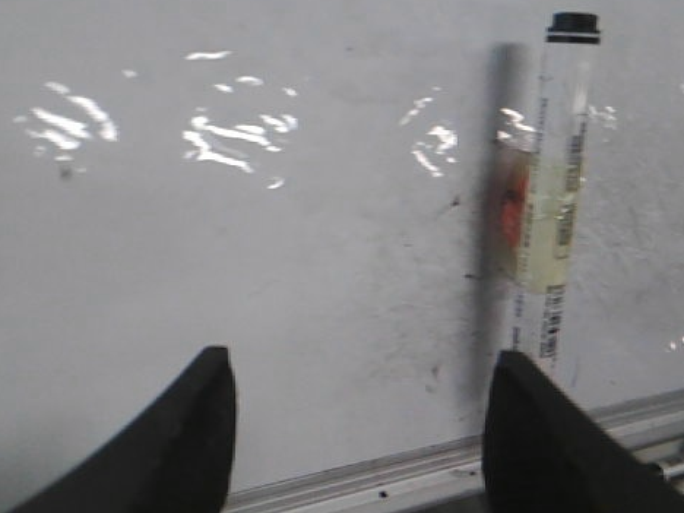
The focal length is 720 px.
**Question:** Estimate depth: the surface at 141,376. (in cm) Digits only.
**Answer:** 19.3

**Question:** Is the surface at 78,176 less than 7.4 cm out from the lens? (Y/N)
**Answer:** N

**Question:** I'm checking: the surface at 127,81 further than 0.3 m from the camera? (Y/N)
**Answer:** N

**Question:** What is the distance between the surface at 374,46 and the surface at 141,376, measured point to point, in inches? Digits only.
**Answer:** 4.3

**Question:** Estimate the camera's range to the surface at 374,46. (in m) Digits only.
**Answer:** 0.199

